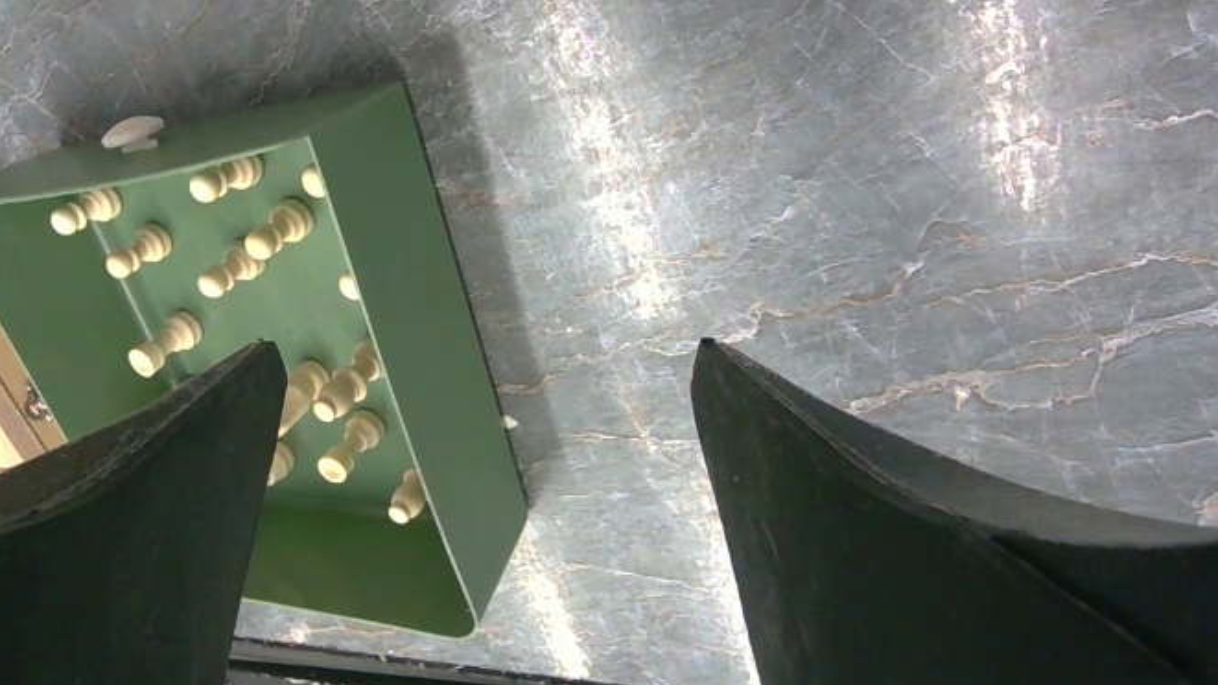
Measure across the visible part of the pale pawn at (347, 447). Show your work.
Actual size ≈ 3.3 cm
Opposite edges: (323, 475), (376, 416)
Size in pixels = √((376 − 323)² + (475 − 416)²) = 79 px
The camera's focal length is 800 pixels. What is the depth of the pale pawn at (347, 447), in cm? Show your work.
Distance = focal length × actual size / size in pixels = 800 × 3.3 / 79 = 33.4 cm
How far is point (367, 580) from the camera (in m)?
0.331
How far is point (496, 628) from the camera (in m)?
0.383
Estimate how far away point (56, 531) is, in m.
0.072
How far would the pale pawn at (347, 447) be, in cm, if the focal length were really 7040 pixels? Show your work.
Distance = focal length × actual size / size in pixels = 7040 × 3.3 / 79 = 294.1 cm
